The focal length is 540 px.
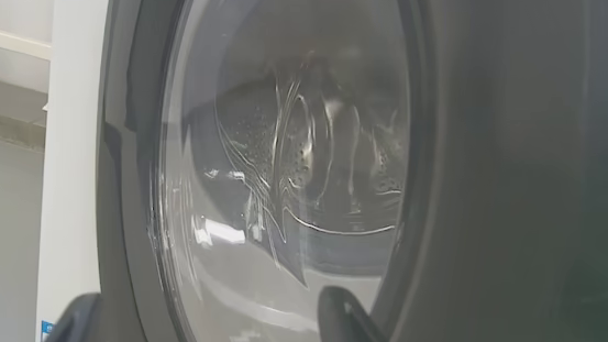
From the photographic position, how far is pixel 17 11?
107.7 cm

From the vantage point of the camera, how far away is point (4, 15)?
1.081 m

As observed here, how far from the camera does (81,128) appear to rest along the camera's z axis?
48.2 centimetres

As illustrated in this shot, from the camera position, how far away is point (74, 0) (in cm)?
44.4

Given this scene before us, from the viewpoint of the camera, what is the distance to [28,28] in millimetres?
1094

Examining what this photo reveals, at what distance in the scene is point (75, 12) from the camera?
44.8 cm
